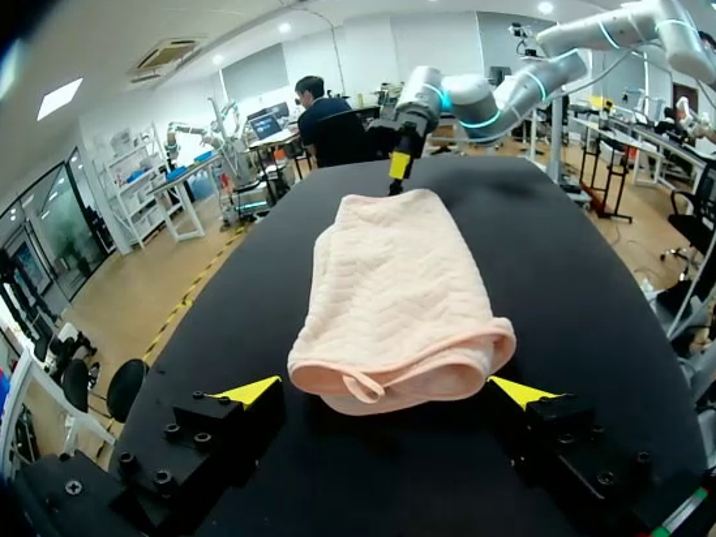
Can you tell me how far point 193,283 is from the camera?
1.858m

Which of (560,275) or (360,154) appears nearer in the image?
(560,275)

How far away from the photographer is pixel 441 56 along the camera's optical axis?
11.291 feet

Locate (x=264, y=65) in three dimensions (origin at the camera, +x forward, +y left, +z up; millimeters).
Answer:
(3872, 1811, 3734)

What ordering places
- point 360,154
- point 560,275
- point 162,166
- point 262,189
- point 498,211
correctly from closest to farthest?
1. point 560,275
2. point 498,211
3. point 360,154
4. point 262,189
5. point 162,166

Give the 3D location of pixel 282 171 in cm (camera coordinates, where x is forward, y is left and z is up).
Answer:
(243.4, 72.3, 91.5)

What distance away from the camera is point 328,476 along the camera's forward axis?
0.566 feet

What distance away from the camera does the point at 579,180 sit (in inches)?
77.09

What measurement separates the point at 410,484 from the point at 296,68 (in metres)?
5.466

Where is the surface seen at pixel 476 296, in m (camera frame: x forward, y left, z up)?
(0.239, -0.110, -0.026)

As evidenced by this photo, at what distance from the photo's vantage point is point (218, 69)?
3.775 meters

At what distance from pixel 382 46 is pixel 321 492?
5.236m

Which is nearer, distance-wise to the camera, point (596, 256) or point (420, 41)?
point (596, 256)

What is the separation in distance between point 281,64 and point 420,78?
500.0 centimetres

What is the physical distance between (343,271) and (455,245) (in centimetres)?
13.3

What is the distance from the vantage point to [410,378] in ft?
0.625

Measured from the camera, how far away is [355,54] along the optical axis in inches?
146.18

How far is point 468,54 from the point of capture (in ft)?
10.758

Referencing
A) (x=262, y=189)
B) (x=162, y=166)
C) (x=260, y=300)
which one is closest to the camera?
(x=260, y=300)

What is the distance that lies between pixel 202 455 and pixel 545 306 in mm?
325

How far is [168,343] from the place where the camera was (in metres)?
0.330

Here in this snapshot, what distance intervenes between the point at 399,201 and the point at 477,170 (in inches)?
12.76

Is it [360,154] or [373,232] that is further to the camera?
[360,154]
